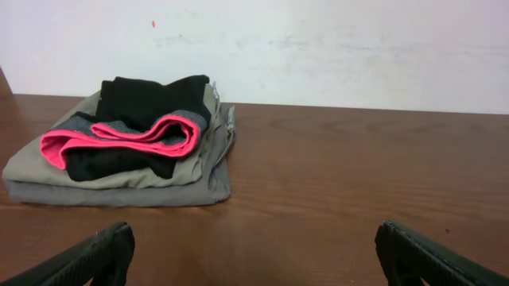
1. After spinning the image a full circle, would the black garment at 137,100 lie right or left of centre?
Left
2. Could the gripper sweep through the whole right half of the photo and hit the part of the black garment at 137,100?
No
